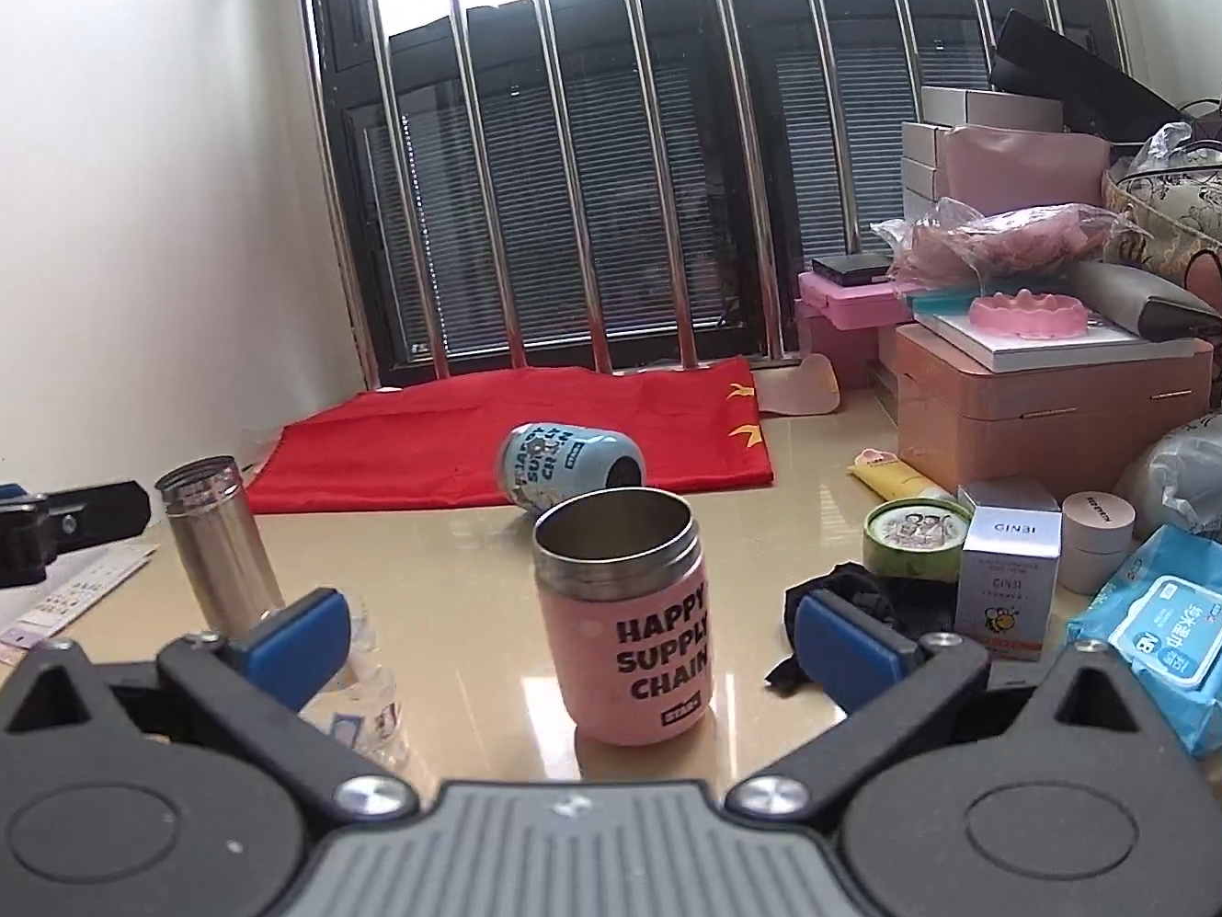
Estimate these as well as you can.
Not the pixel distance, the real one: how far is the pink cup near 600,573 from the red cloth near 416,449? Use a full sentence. The estimated distance from the red cloth near 416,449 to the pink cup near 600,573 is 55.2 cm.
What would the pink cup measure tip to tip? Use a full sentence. A ruler laid along the pink cup would read about 13.1 cm.
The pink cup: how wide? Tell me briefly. The pink cup is roughly 7.5 cm across.
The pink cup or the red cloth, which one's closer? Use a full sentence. The red cloth and the pink cup differ in depth, and the closer of them is the pink cup.
